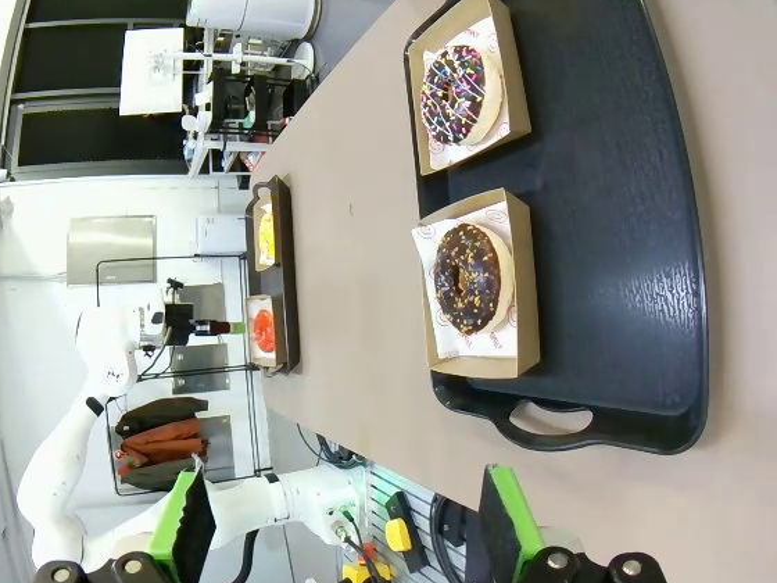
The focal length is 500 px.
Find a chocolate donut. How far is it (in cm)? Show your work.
Location: (473, 274)
Edge pixels: (473, 225), (473, 333)
Apparent size = 333 - 225 = 108 px
Real size ≈ 9.0 cm
Depth = focal length × real size / apparent size = 500 × 9.0 / 108 = 41.7 cm
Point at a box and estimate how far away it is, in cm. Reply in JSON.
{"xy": [509, 114], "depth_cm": 34.4}
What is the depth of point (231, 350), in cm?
449.5
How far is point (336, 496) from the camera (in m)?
1.060
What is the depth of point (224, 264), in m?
4.471
